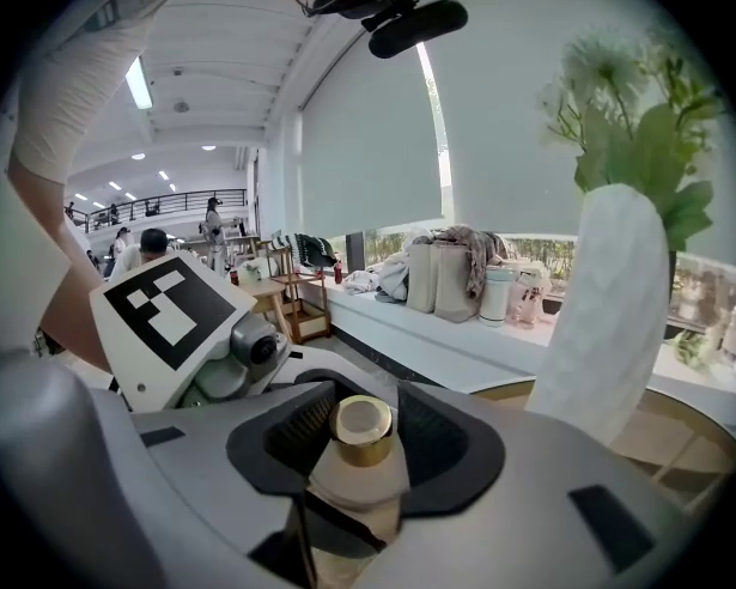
Checking: how far is point (x=238, y=212) from my camera right now? Depth: 611.5 cm.
How far is it from point (x=362, y=165) over to point (x=400, y=376)? They're about 132.7 cm apart.
How far away does point (x=284, y=156) sit from the point where this was shot? Somewhere near 183.7 cm.
Distance from point (x=284, y=156) to point (x=442, y=290)? That's roughly 251.7 cm.
More than 100 cm between the camera and point (x=442, y=290)? True or false? false
Guess how far point (x=362, y=165) is from the lens. It's about 108.7 cm away.
